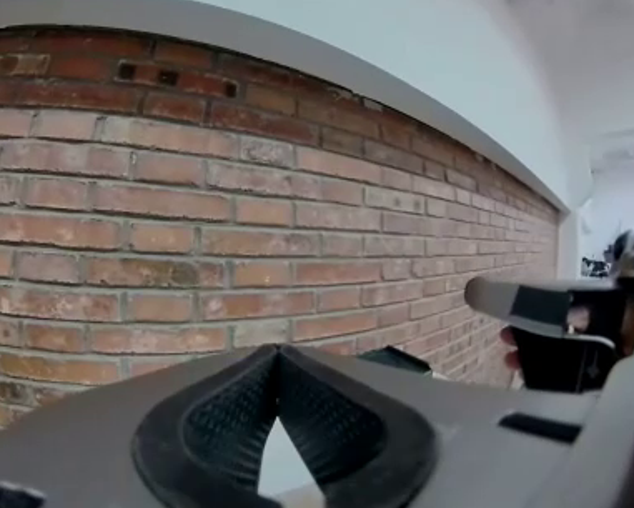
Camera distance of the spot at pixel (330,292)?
55.0 cm from the camera.
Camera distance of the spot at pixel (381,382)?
8.1 cm from the camera.
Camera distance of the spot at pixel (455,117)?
58.7 cm from the camera.
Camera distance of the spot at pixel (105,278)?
31.9 cm from the camera.
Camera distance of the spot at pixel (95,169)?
29.3 cm from the camera.
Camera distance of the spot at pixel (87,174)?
28.7 cm from the camera.
